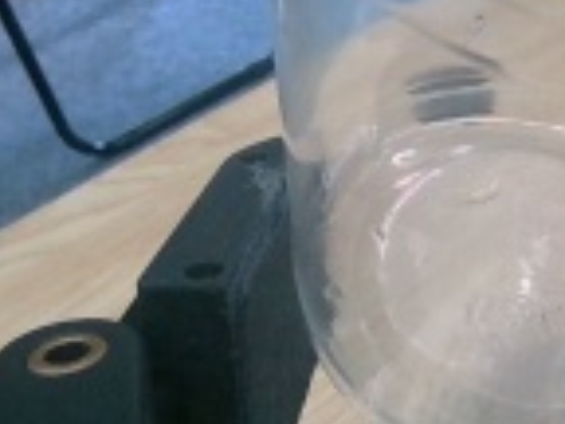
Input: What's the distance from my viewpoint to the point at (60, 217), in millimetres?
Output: 454mm
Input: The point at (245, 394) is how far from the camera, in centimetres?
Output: 8.0cm
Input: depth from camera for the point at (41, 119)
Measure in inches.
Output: 59.4in
